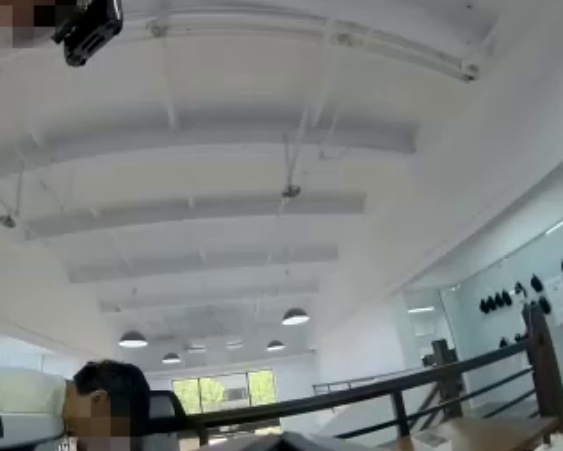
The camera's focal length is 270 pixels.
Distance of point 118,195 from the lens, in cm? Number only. 358.3
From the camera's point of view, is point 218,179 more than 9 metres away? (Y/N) N
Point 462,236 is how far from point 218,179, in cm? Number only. 310.4
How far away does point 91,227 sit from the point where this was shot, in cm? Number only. 375.6
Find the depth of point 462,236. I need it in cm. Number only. 265.3
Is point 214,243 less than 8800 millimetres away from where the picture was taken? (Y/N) Y
